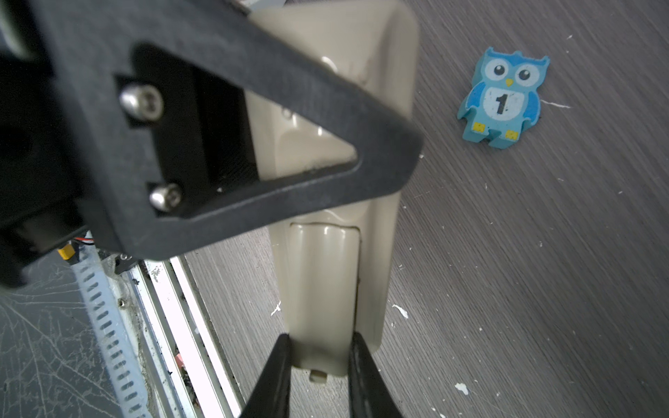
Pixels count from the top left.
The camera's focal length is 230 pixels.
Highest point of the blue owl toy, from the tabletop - 1.9 centimeters
